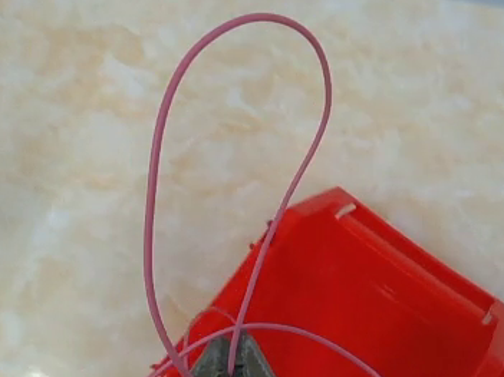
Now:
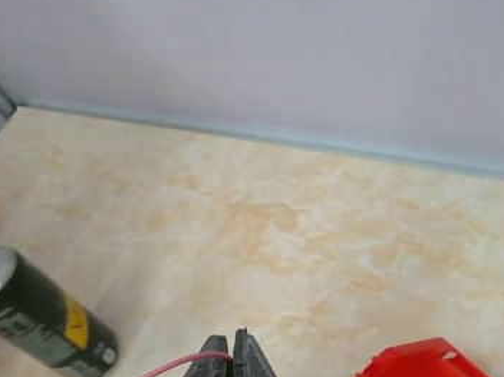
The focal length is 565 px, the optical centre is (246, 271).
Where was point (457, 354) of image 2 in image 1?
[357, 206]
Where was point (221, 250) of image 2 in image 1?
[47, 94]
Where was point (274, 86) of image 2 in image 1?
out of view
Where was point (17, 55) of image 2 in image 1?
out of view
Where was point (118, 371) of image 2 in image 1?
out of view
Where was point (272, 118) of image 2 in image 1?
out of view
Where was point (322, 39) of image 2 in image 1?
out of view
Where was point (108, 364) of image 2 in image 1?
out of view
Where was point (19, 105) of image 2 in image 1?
out of view
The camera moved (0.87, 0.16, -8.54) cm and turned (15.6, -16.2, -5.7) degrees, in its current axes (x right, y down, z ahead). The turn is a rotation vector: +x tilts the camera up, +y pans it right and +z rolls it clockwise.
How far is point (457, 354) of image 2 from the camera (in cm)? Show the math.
Match in image 1: (357, 206)
Lens distortion: small
Without the rotation = (357, 206) rotated by (-15.6, 16.2, 5.7) degrees = (539, 385)
Disparity in x = 539 - 457 = 82 px
Pixels from centre = 539 - 246 = 293 px
Depth = (focal length * move right - pixels from centre * move ahead) / disparity = (565 * 0.87 - 293 * (-8.54)) / 82 = (491.55 - (-2502.22)) / 82 = 2993.77 / 82 = 36.5 cm
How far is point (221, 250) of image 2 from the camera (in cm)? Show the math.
Match in image 1: (47, 94)
Lens distortion: small
Without the rotation = (47, 94) rotated by (-15.6, 16.2, 5.7) degrees = (229, 249)
Disparity in x = 229 - 221 = 8 px, too small to triangulate
Depth by eye ~ 52.0 cm
